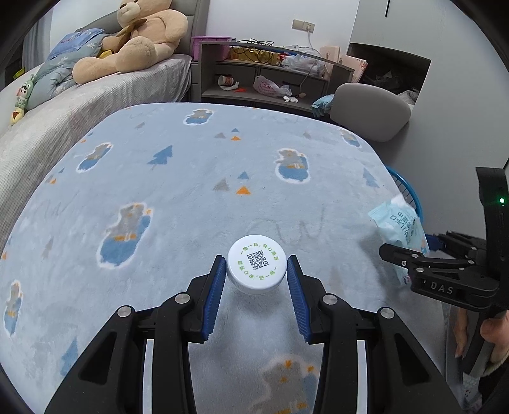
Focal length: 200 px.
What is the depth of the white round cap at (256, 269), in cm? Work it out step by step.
True size ~ 3.7 cm
Edge pixels: (255, 292), (258, 234)
Apparent size = sqrt((258 - 255)**2 + (292 - 234)**2) = 58 px
Distance = focal length * true size / apparent size = 200 * 3.7 / 58 = 12.8 cm
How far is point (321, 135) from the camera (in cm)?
37.5
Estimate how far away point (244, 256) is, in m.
0.12
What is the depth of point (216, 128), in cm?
33.1
